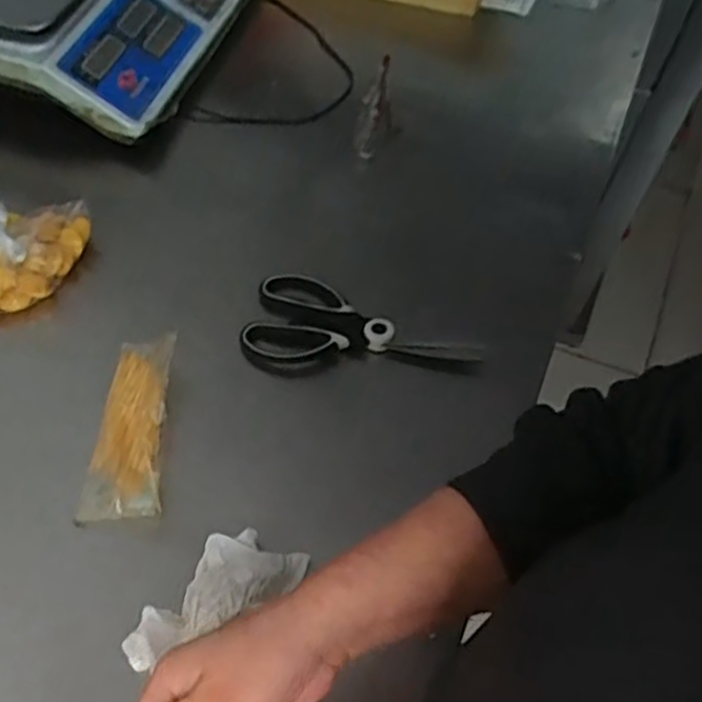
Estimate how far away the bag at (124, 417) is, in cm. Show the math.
Edges: (133, 344), (117, 520)
Physical size ≈ 13.6 cm
Size in pixels = √((133 - 117)² + (520 - 344)²) = 177 px
Focal length ≈ 750 px
Depth = focal length · physical size / size in pixels = 750 · 13.6 / 177 = 57.6 cm
